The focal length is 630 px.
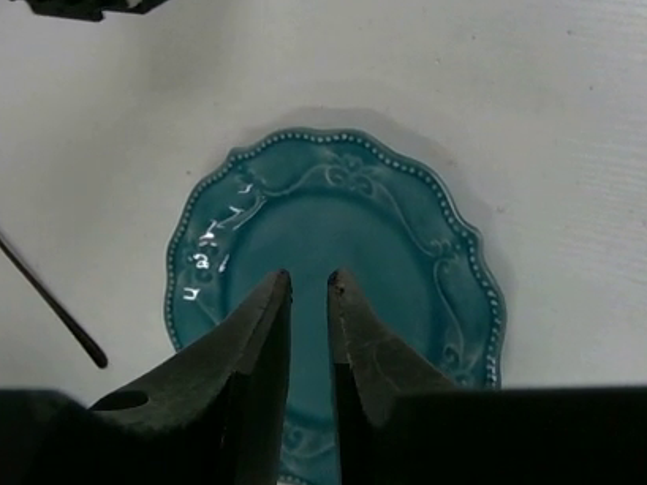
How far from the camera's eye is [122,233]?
0.430m

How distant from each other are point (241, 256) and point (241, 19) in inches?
5.53

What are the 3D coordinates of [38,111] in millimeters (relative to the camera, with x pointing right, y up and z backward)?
(-208, 96, -452)

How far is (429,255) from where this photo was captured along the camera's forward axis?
319 millimetres

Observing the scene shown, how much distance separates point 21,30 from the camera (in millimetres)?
449

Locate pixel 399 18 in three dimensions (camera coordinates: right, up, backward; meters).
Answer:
(0.040, 0.117, -0.318)

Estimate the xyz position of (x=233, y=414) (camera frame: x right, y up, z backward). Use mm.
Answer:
(-10, -18, -69)

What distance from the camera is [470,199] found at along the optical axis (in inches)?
12.39

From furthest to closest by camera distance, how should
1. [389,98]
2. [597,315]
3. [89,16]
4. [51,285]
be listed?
[51,285] → [389,98] → [597,315] → [89,16]

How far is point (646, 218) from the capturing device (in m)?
0.280

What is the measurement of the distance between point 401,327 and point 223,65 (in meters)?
0.186

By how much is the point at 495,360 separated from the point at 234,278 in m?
0.160

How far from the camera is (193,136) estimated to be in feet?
1.279

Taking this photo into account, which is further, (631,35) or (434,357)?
(434,357)

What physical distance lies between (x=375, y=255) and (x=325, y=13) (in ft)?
0.445

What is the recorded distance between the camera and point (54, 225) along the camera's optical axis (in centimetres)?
46.0

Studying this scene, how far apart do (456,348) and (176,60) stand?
0.241 metres

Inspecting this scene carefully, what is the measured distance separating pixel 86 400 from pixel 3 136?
209 millimetres

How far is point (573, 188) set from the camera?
0.292 m

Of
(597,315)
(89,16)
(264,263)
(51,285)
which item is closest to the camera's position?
(89,16)

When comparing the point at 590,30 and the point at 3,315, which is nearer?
the point at 590,30

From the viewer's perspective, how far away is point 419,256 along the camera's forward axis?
32.4cm

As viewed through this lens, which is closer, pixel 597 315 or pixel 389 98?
pixel 597 315
